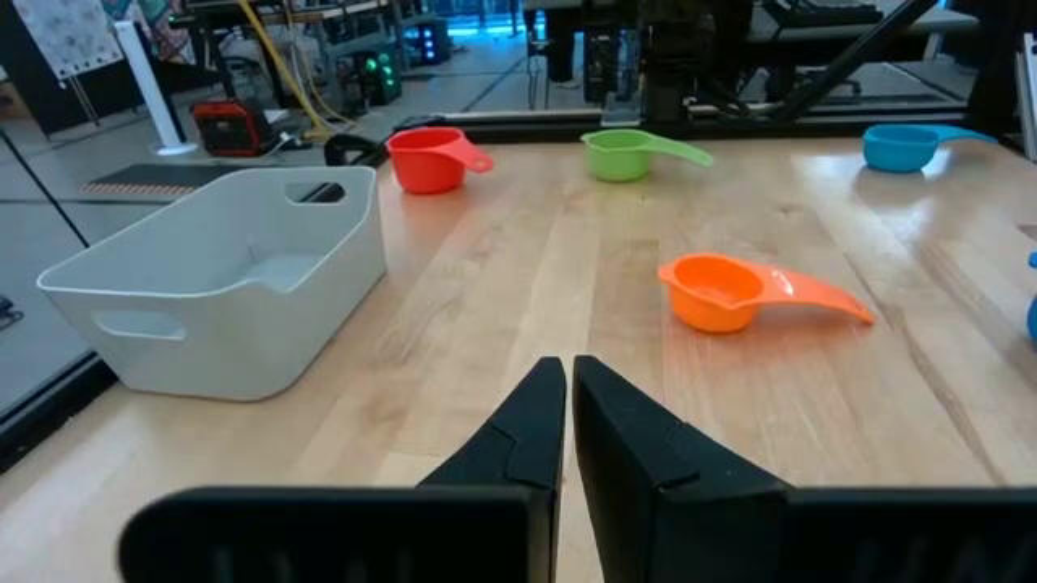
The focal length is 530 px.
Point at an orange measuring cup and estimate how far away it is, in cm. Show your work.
Pixel: (721, 285)
Opposite edges: (669, 292), (846, 292)
Size in pixels = 846 - 669 = 177 px
Physical size ~ 11.4 cm
Distance from the camera = focal length * physical size / size in pixels = 530 * 11.4 / 177 = 34.1 cm
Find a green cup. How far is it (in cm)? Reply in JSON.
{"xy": [621, 148], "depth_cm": 59.1}
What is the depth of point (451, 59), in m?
5.11
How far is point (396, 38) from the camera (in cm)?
455.7
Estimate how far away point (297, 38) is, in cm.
379.7
